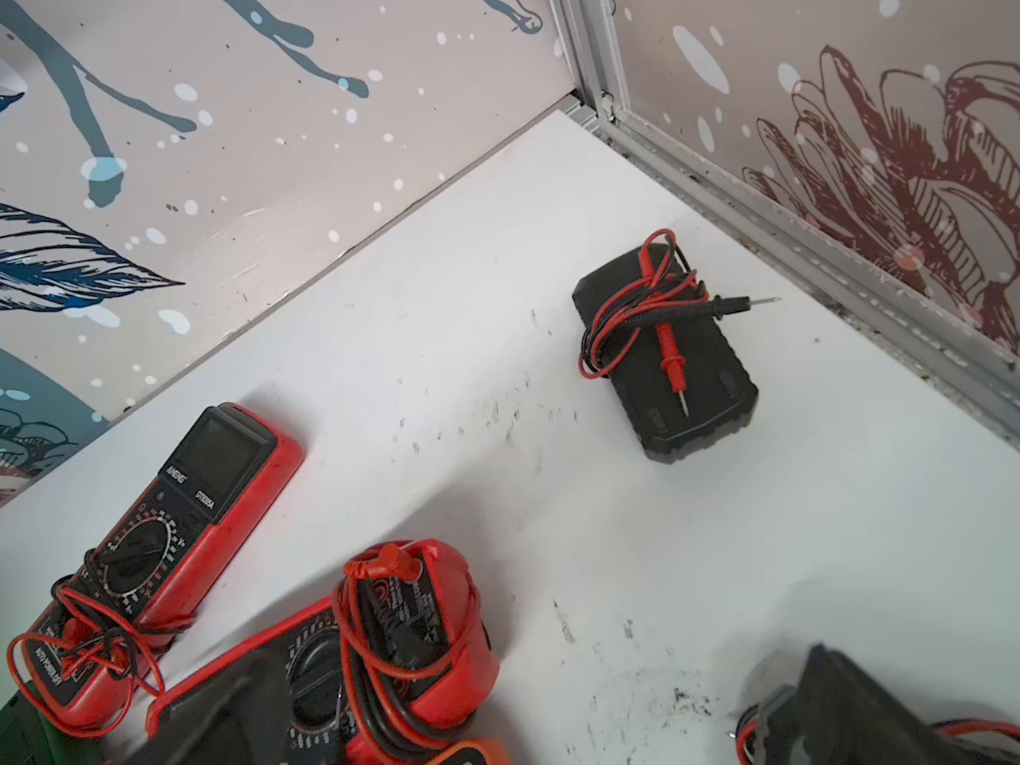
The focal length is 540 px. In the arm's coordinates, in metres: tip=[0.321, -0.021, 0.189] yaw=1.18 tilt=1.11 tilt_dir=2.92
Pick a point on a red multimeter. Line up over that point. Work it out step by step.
Red multimeter: at (123, 604)
Spot straight below the gripper: (668, 744)
Gap right in the picture ≈ -0.318 m
Gap up in the picture ≈ 0.066 m
Picture right, in the arm's axes = (cos(yaw), sin(yaw)) = (cos(1.18), sin(1.18)) = (0.381, 0.925)
Picture up, in the arm's axes = (-sin(yaw), cos(yaw)) = (-0.925, 0.381)
Move = gap right × picture right + gap up × picture up = -0.318 × (0.381, 0.925) + 0.066 × (-0.925, 0.381) = (-0.182, -0.269) m
Target = tip + move = (0.321, -0.021) + (-0.182, -0.269) = (0.139, -0.290) m
Distance to move = √((-0.182)² + (-0.269)²) = 0.325 m
Lined up already (within 0.02 m)? 0.325 ≥ 0.02, so no
